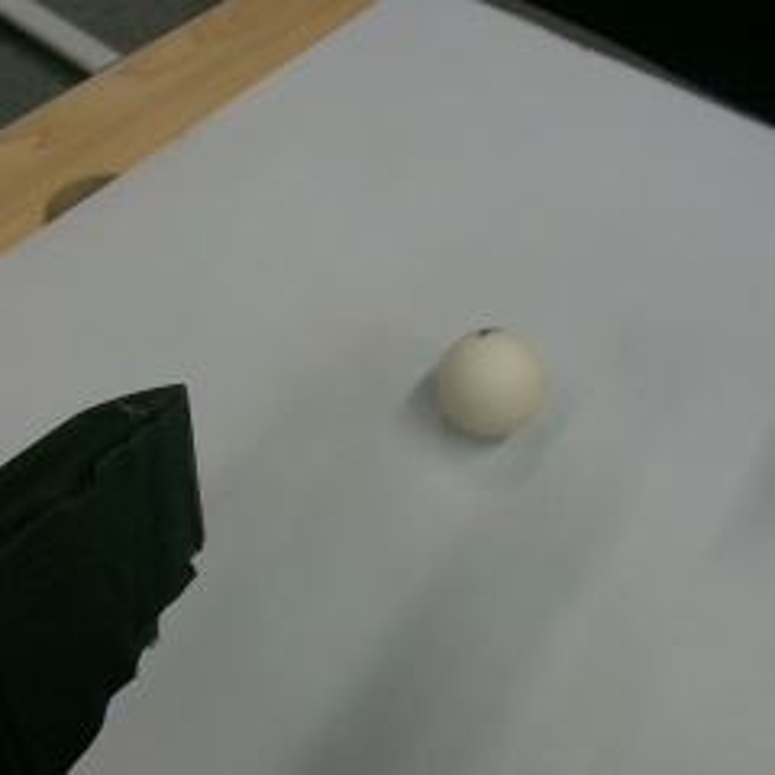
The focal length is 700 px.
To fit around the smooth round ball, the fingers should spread 42 mm.
